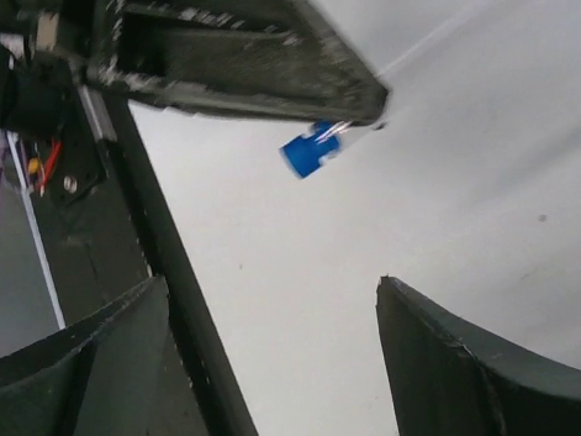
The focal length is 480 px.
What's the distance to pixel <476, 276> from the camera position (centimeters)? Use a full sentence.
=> Along the camera's viewing axis, pixel <476, 276> is 30.7 cm out.
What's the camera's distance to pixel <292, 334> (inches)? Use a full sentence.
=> Pixel <292, 334> lies at roughly 14.2 in from the camera.
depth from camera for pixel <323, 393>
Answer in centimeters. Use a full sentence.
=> In camera coordinates, pixel <323, 393> has a depth of 34.4 cm.
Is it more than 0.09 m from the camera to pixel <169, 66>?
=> Yes
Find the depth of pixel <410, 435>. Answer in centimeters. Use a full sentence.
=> The range from the camera to pixel <410, 435> is 11.4 cm.
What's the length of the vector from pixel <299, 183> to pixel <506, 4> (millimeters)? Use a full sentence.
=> In the real scene, pixel <299, 183> and pixel <506, 4> are separated by 182 mm, point to point.
